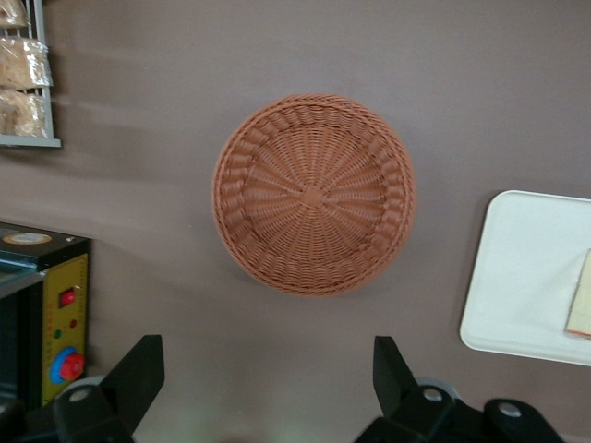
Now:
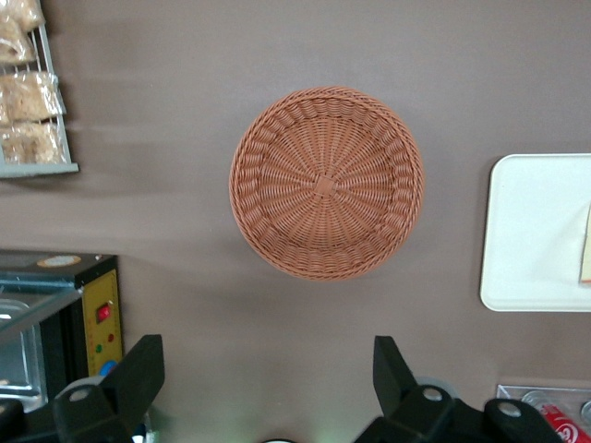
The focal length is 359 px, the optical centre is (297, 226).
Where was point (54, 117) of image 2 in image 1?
[39, 88]
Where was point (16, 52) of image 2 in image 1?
[6, 14]
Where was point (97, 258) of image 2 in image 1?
[68, 240]
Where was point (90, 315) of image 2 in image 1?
[51, 299]
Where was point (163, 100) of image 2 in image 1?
[157, 85]
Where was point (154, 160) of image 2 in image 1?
[140, 146]
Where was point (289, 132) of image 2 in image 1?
[282, 136]
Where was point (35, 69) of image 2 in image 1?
[25, 35]
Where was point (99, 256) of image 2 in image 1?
[71, 237]
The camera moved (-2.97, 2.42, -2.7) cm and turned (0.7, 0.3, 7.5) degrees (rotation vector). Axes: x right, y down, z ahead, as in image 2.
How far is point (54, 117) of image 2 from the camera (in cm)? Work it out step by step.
Match in image 1: (39, 88)
Lens distortion: small
Without the rotation = (39, 88) rotated by (-0.7, -0.3, -7.5) degrees = (22, 127)
Shift in x = 22 − 54 = -32 px
Pixels from centre = 22 − 297 = -275 px
Depth = (focal length × move right − pixels from centre × move ahead) / shift = (359 × (-2.97) − (-275) × (-2.7)) / (-32) = (-1066.23 − 742.5) / (-32) = -1808.73 / (-32) = 56.5 cm
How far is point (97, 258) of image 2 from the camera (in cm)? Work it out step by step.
Match in image 1: (68, 240)
Lens distortion: small
Without the rotation = (68, 240) rotated by (-0.7, -0.3, -7.5) degrees = (69, 274)
Shift in x = 69 − 97 = -28 px
Pixels from centre = 69 − 297 = -228 px
Depth = (focal length × move right − pixels from centre × move ahead) / shift = (359 × (-2.97) − (-228) × (-2.7)) / (-28) = (-1066.23 − 615.6) / (-28) = -1681.83 / (-28) = 60.1 cm
